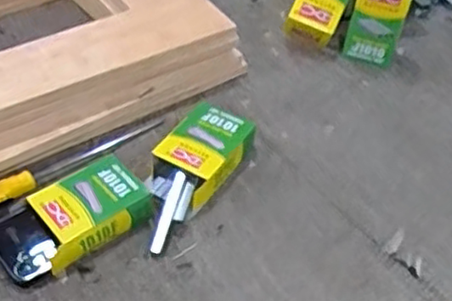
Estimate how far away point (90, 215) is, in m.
0.68
